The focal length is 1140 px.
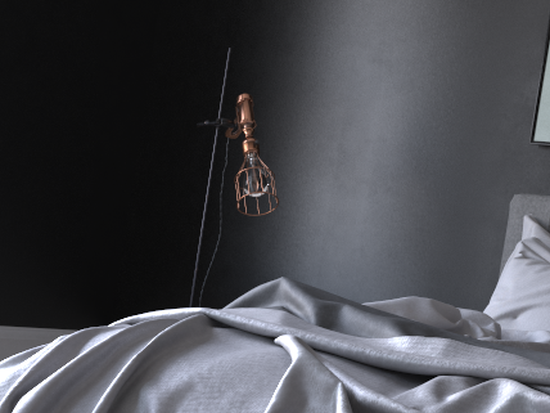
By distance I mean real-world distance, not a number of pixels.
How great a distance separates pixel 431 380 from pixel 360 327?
1.60 feet

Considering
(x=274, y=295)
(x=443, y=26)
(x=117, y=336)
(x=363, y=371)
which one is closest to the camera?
(x=363, y=371)

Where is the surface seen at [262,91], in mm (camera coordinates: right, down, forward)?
(-61, -577, 5846)

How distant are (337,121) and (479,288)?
1.13 m

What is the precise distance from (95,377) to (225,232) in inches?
131

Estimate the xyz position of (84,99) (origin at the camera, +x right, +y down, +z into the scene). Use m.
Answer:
(-0.99, -0.55, 5.97)

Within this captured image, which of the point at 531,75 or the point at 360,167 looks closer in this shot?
the point at 531,75

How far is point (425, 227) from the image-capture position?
17.0 ft

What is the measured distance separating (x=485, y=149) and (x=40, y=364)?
294 cm

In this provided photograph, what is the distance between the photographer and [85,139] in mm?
6003

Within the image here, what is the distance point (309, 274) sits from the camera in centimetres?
553

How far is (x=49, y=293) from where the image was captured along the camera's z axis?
5895mm

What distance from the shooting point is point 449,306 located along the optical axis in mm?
3485

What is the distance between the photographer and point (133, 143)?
6283 mm

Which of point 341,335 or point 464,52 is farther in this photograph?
point 464,52

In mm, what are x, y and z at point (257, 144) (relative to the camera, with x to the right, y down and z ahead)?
(-73, -258, 4848)

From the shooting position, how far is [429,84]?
5.28 metres

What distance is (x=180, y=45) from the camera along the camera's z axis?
20.4ft

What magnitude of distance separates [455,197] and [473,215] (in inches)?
5.0

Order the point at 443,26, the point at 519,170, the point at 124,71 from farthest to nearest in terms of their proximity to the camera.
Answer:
the point at 124,71, the point at 443,26, the point at 519,170

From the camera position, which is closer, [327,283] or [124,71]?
[327,283]

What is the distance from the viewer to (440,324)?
3.37 metres

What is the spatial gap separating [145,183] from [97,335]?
3536 mm
